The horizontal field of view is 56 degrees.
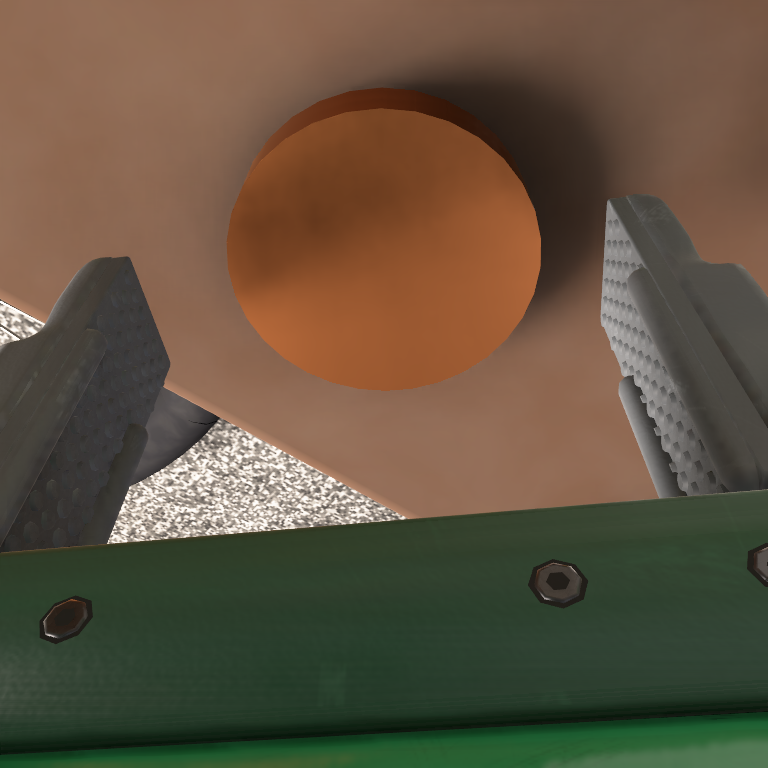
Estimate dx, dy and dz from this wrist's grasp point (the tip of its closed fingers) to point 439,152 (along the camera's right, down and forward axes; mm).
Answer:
(14, -27, -5)

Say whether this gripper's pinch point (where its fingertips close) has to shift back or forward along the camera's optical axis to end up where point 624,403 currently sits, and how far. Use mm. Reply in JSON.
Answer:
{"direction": "back", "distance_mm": 23}

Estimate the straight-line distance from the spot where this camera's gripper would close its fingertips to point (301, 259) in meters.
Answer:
0.02

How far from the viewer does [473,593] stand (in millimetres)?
61

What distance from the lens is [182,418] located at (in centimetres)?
108.7

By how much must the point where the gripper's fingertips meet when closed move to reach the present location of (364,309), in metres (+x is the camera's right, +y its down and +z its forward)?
(-0.002, 0.003, 0.018)

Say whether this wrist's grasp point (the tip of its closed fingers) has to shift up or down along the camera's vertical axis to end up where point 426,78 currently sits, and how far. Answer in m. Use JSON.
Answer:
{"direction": "up", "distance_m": 0.043}

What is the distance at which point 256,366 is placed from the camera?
19.8 centimetres

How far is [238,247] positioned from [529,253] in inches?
2.53

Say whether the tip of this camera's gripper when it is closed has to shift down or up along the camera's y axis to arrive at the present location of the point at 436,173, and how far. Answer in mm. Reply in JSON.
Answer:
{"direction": "up", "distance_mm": 23}

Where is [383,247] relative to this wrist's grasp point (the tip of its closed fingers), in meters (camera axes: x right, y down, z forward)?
(0.003, -0.010, 0.008)

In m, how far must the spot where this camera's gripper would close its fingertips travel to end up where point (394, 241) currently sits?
0.01

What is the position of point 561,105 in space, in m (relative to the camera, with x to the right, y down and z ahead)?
(0.038, -0.059, 0.155)

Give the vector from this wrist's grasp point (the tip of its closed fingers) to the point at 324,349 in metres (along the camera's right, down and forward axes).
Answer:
(-0.012, 0.012, 0.025)

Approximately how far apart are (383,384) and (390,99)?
6.8 centimetres

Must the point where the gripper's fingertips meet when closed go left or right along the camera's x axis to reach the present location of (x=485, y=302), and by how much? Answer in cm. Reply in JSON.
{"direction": "right", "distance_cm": 2.6}

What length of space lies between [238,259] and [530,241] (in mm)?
65

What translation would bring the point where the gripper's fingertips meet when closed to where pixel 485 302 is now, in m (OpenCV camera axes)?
(0.026, 0.001, 0.016)

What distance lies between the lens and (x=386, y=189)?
0.498 ft

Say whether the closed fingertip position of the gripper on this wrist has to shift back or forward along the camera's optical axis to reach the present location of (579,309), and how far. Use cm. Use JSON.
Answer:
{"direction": "forward", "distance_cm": 3.3}
